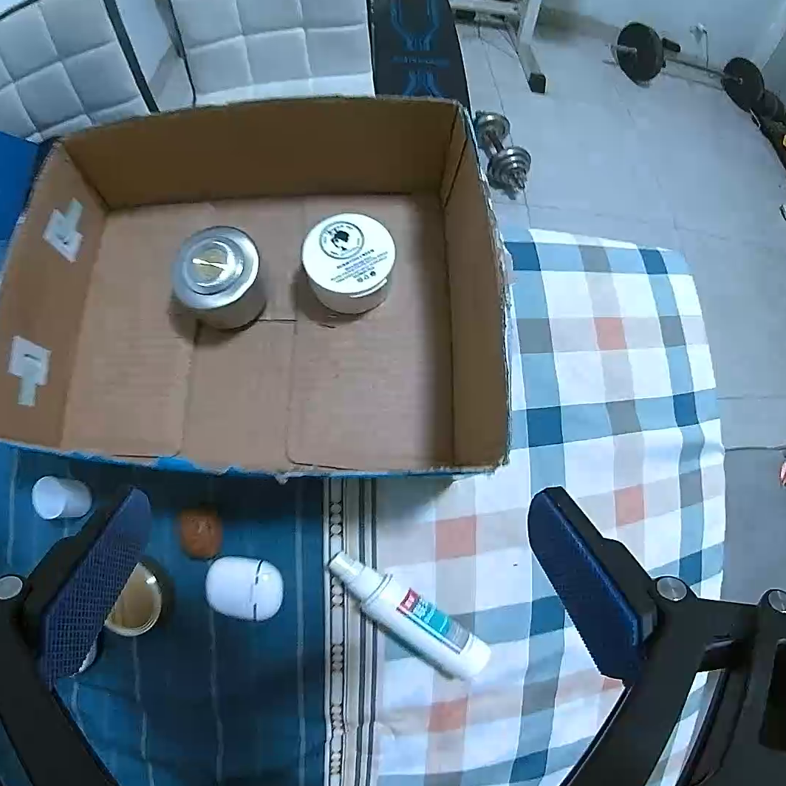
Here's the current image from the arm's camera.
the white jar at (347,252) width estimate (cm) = 6.3
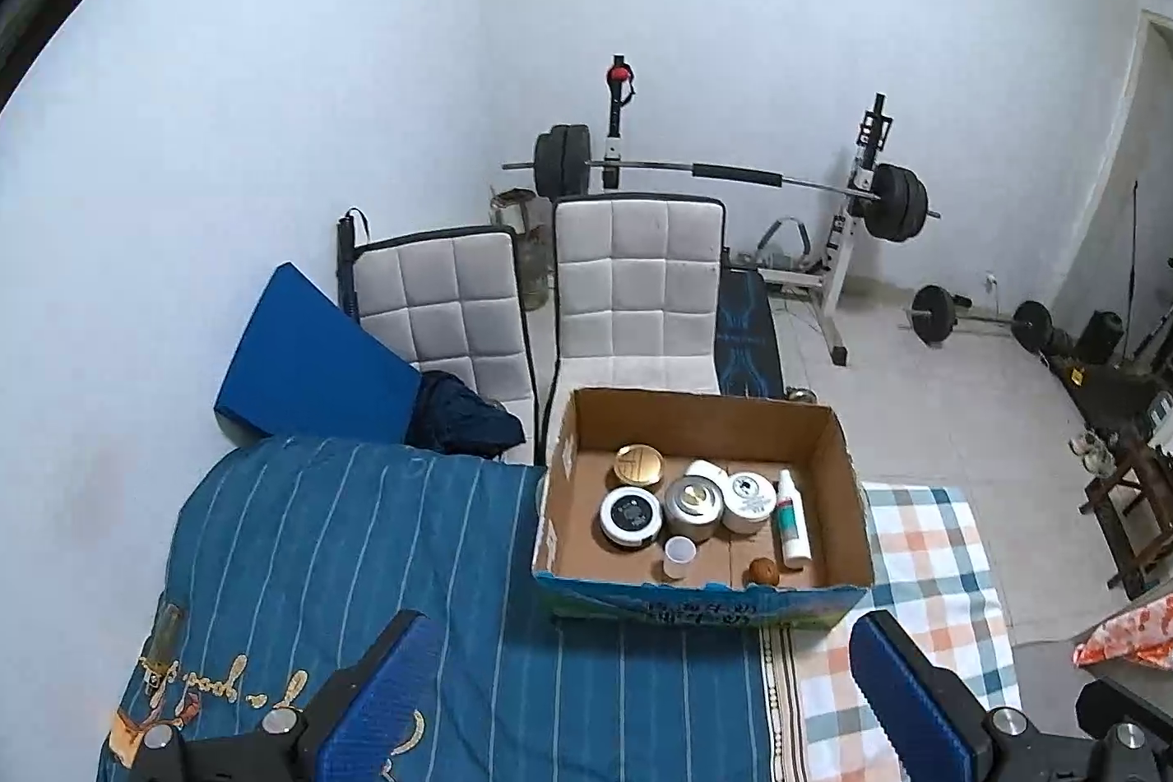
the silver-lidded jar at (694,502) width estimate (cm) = 6.7
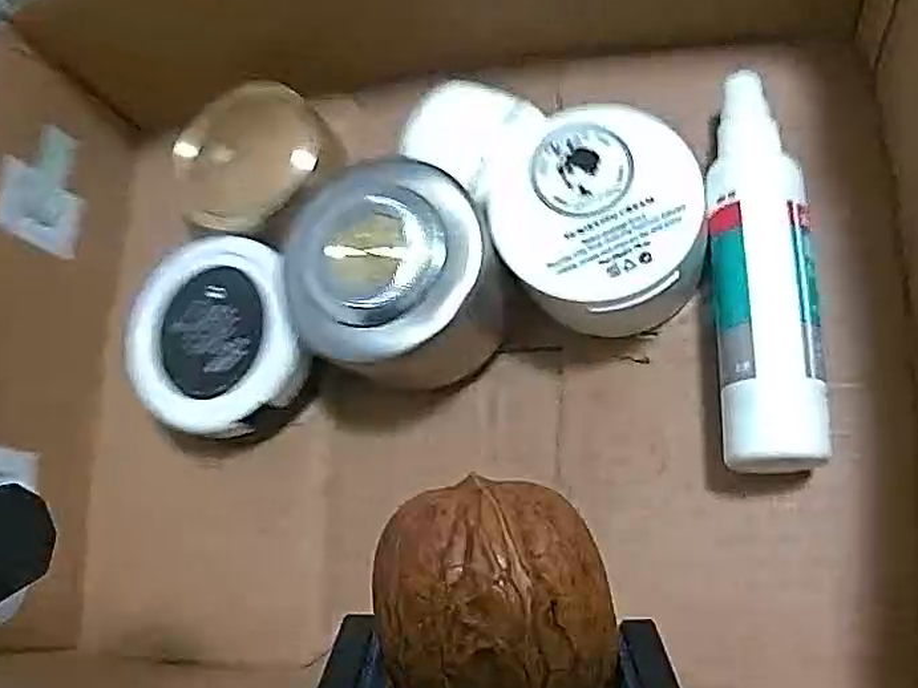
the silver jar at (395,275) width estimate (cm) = 6.7
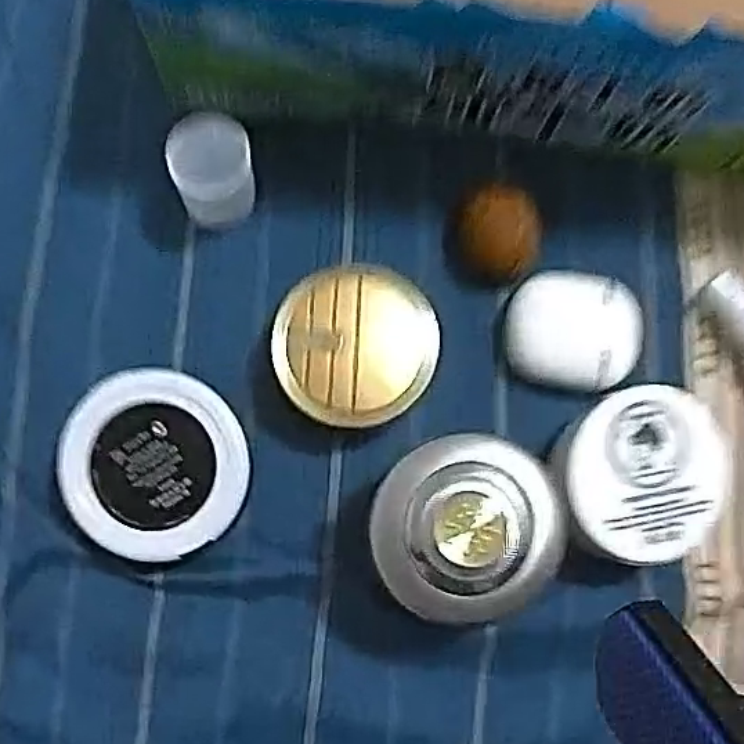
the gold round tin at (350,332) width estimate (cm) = 6.3
